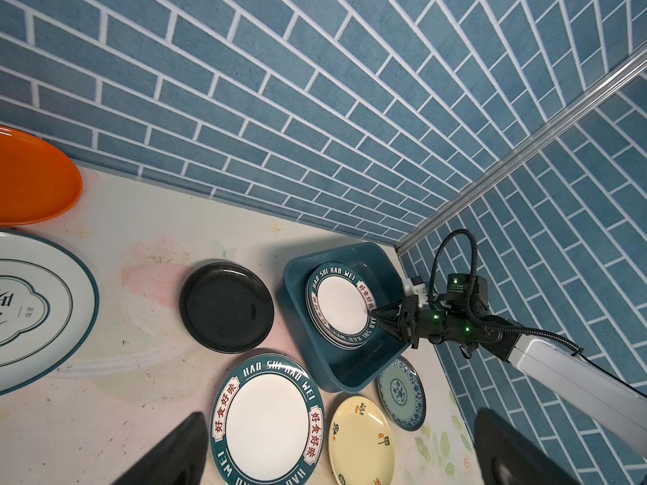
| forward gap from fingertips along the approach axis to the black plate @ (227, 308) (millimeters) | 311 |
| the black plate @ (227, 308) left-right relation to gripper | left |
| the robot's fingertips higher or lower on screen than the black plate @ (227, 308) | lower |
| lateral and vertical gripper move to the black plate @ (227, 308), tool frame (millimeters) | 180 to the left; 173 down |
